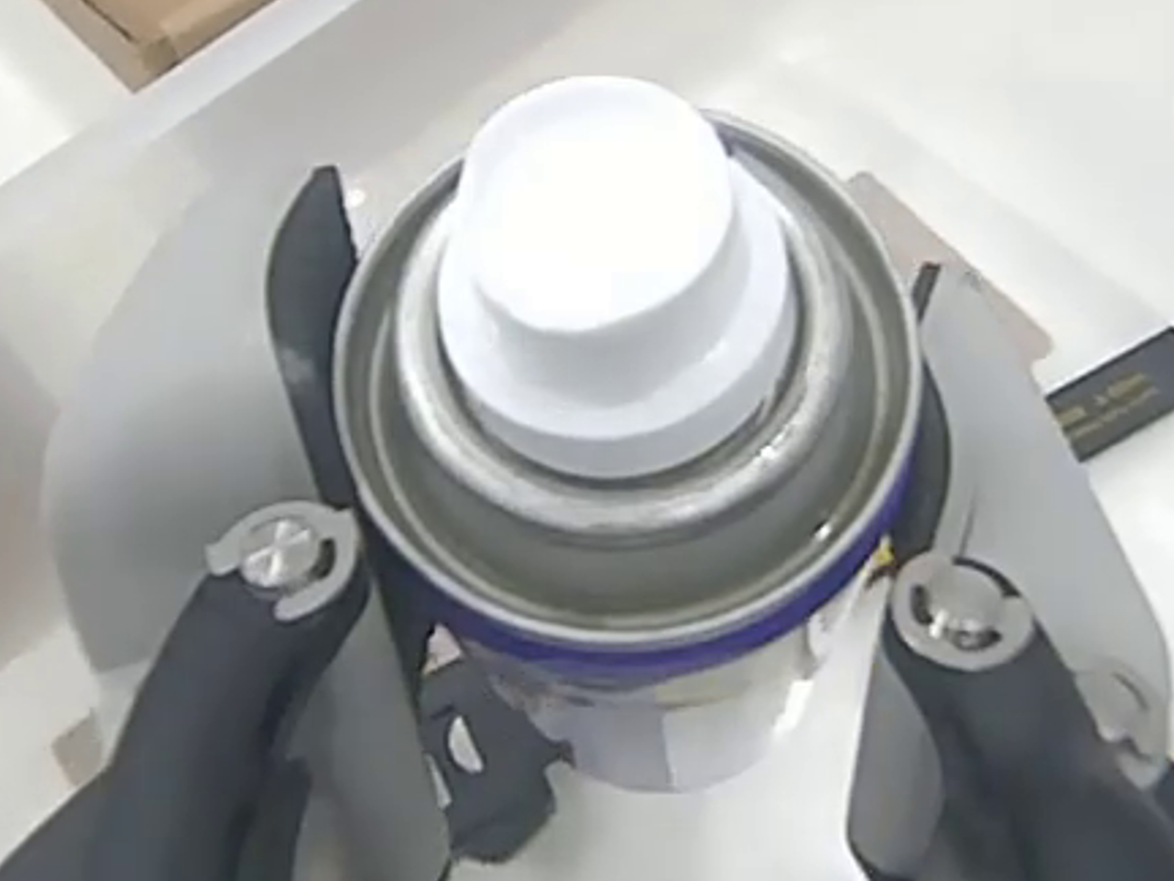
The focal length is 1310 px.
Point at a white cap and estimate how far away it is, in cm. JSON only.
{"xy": [612, 273], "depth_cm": 9.1}
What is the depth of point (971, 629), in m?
0.09
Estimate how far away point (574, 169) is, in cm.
9.5
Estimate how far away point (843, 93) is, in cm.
32.9
